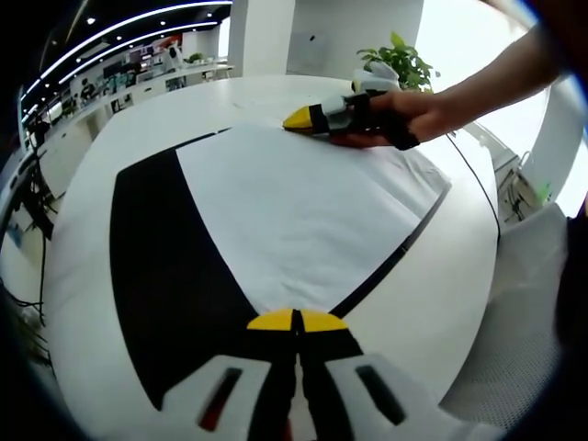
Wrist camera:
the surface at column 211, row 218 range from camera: 167 millimeters
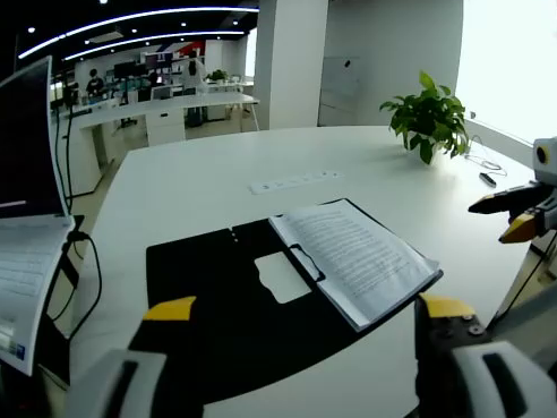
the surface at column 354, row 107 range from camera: 3079 millimeters
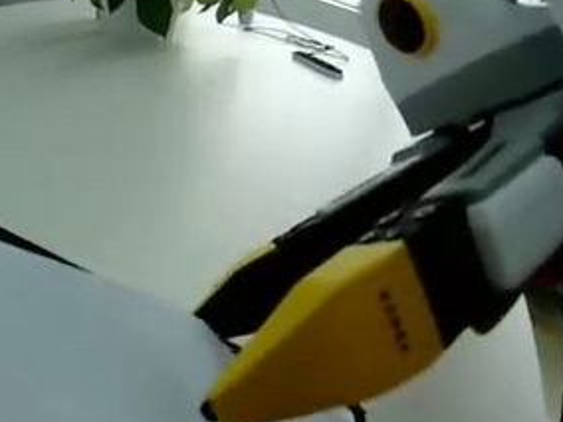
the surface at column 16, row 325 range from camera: 136 millimeters
